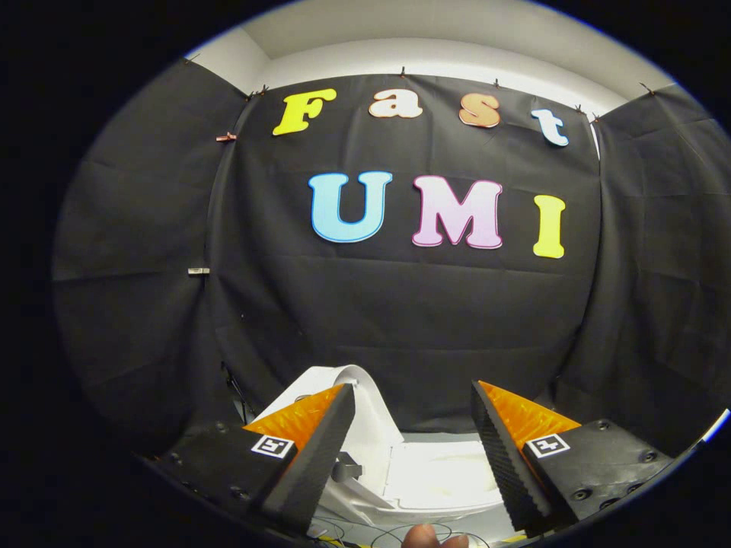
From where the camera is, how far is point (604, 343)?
0.703 m

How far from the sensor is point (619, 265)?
2.185ft

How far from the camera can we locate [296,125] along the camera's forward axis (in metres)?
0.944

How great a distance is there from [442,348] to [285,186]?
99.4cm

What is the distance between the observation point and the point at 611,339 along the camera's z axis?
666 millimetres

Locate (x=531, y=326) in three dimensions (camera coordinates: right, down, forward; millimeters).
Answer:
(710, 264, 883)

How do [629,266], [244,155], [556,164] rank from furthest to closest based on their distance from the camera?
[244,155] > [556,164] > [629,266]

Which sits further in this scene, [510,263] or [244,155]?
[244,155]

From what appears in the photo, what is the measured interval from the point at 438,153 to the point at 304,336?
1.025 meters

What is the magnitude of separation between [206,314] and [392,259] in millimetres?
870

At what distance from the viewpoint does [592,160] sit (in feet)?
2.344

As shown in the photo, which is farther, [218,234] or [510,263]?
[218,234]

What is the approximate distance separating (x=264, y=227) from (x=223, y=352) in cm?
67.6

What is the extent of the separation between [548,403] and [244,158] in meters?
2.179

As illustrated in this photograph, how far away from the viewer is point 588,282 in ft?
2.732

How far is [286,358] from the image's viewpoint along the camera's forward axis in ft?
3.328

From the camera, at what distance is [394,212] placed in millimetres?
918

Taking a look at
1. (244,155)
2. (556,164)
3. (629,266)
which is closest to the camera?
(629,266)

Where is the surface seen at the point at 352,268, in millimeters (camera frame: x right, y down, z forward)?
(-51, -25, 933)

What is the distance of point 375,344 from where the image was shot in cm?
94.8

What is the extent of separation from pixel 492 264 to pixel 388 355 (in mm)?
586

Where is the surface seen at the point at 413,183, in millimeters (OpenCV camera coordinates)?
(175, -413, 910)

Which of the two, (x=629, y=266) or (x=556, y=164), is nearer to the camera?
(x=629, y=266)
